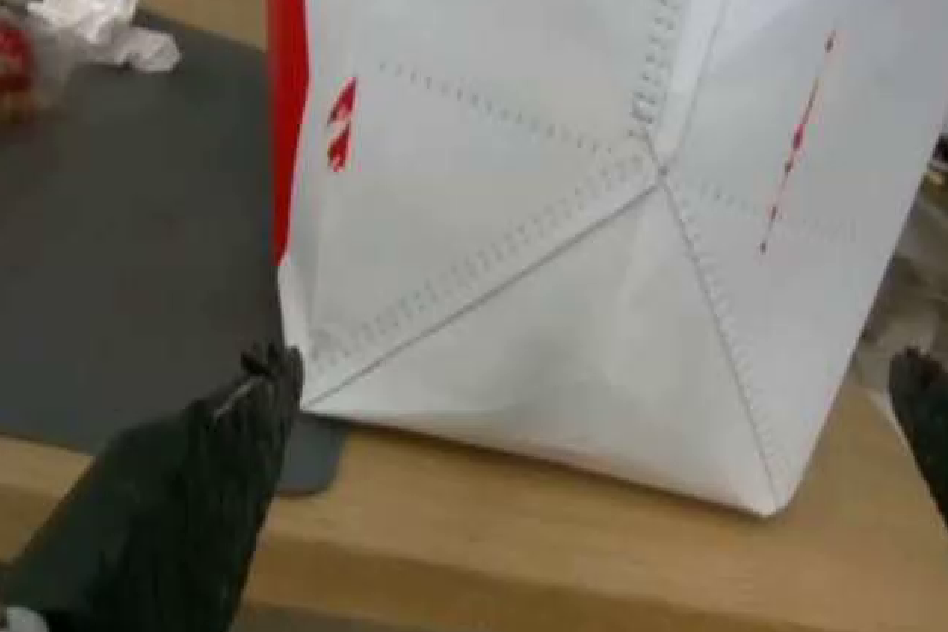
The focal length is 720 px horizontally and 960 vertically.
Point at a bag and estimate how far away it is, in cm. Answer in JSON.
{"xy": [611, 93], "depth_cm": 22.8}
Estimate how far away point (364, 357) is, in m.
0.250
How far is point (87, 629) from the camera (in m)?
0.070
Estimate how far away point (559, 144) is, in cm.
23.2
